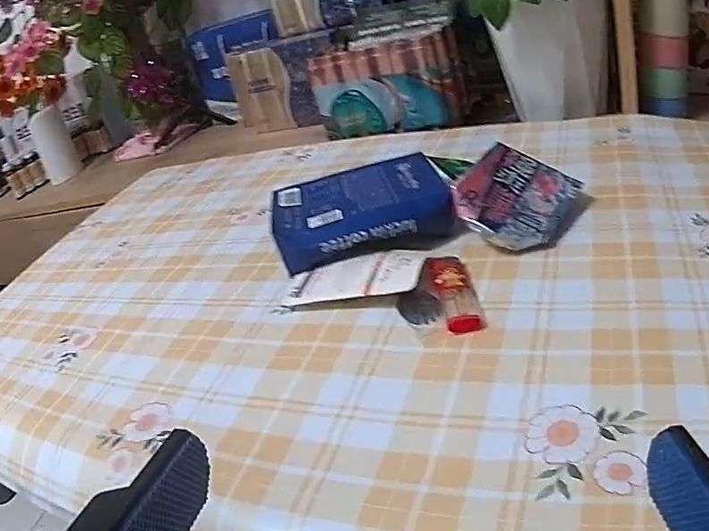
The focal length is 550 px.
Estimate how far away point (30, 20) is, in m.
0.874
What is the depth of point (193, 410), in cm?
33.5
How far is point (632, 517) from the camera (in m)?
0.223
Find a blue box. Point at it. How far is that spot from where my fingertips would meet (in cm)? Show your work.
Where the fingertips would meet: at (435, 434), depth ≈ 12.9 cm
Blue box: at (382, 203), depth ≈ 44.7 cm
Forward = object depth − fingertip depth = 44.7 − 12.9 = 31.8 cm
Right of the fingertips ≈ -4.1 cm
Down from the fingertips ≈ -10.1 cm
Straight-line distance = √(forward² + right² + down²) = √(31.8² + (-4.1)² + (-10.1)²) = 33.6 cm
